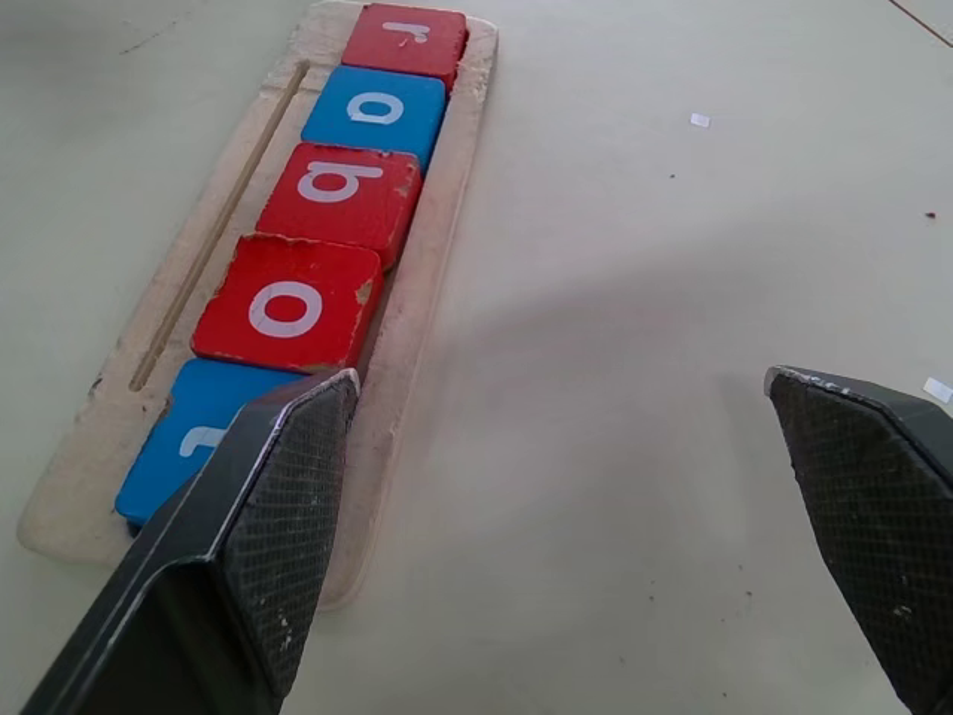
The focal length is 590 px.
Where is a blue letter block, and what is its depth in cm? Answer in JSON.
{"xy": [365, 107], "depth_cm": 15.3}
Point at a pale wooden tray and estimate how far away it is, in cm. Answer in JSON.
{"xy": [70, 522], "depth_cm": 10.3}
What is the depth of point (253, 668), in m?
0.06
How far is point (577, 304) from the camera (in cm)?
13.8
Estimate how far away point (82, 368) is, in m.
0.12
